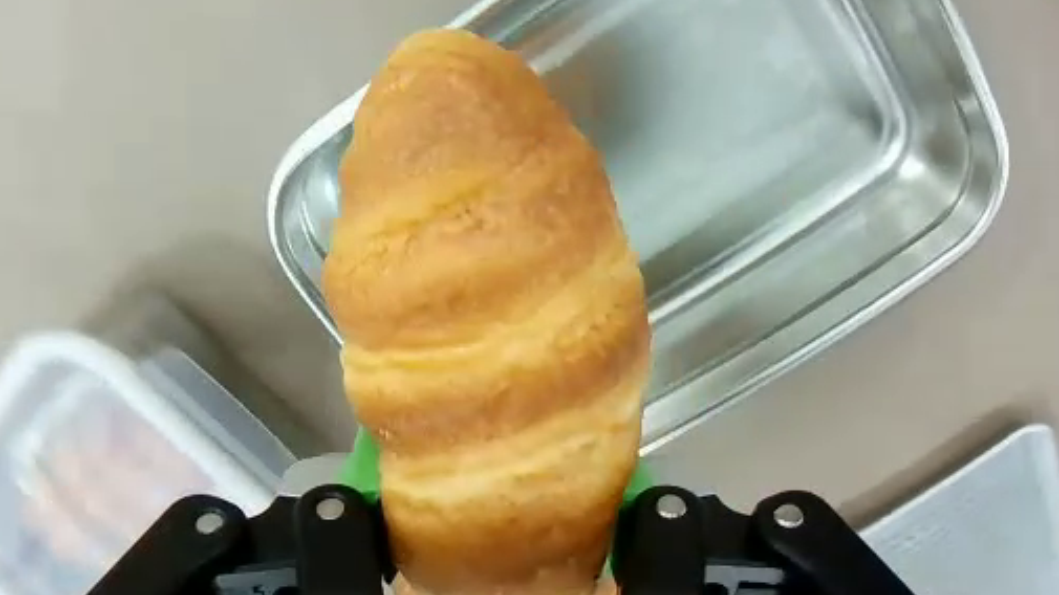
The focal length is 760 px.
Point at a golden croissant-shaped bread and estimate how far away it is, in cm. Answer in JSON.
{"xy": [481, 267], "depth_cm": 9.8}
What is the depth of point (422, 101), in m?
0.102
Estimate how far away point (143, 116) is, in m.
0.251
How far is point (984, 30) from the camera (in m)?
0.215
